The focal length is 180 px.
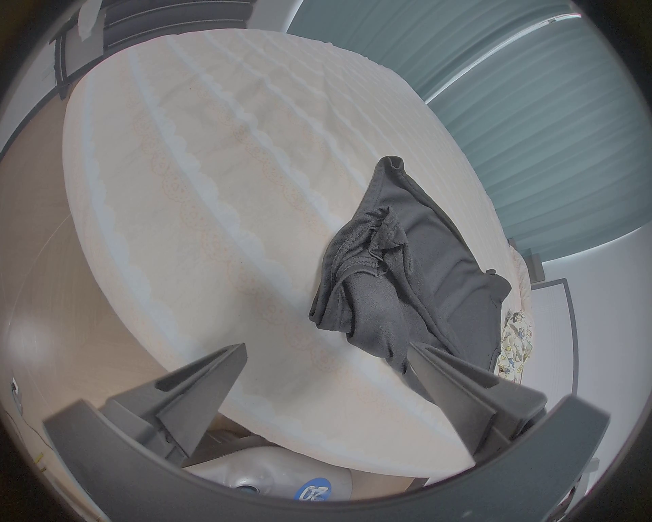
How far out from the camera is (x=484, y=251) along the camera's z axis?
17.14 inches

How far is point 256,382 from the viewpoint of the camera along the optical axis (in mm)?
100

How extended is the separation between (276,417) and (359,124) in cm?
37.7

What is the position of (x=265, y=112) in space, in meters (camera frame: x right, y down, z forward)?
(-0.068, -0.167, 0.157)

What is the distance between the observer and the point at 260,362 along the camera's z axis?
0.105m

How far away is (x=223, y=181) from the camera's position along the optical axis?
12.1 cm

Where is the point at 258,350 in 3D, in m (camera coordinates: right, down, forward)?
(-0.045, 0.060, 0.107)

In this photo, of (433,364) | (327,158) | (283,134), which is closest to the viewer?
(433,364)

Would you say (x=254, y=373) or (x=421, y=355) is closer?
(x=421, y=355)

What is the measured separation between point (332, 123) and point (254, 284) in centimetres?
23.3

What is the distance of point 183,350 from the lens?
8.5 cm

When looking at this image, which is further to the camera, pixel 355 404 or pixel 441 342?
pixel 441 342

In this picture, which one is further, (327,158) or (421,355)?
(327,158)

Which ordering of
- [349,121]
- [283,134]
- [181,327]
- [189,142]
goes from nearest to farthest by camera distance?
1. [181,327]
2. [189,142]
3. [283,134]
4. [349,121]

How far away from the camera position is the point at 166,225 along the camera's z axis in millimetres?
94

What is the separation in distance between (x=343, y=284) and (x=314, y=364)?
0.216 feet

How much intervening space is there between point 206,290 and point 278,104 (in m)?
0.223

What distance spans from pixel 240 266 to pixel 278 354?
67mm

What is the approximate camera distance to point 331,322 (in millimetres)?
127

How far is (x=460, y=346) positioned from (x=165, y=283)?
37.3 cm

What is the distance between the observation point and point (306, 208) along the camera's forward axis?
0.153 meters

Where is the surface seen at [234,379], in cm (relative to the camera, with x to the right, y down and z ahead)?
(-4.8, 6.3, 7.6)

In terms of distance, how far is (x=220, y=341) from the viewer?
0.320 ft
